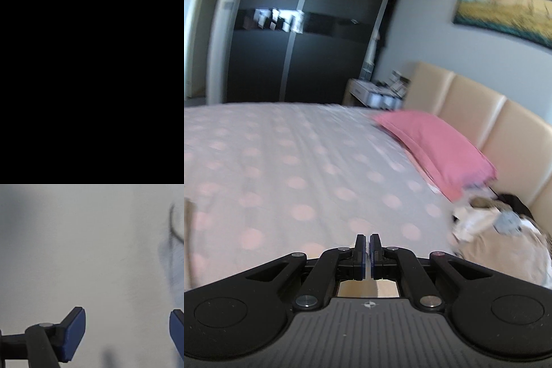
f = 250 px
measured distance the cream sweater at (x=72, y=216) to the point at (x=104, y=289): 10 cm
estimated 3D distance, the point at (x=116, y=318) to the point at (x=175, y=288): 7 cm
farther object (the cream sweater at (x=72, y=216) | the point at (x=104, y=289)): the cream sweater at (x=72, y=216)
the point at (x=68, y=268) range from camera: 26 cm
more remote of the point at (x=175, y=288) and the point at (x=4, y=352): the point at (x=175, y=288)
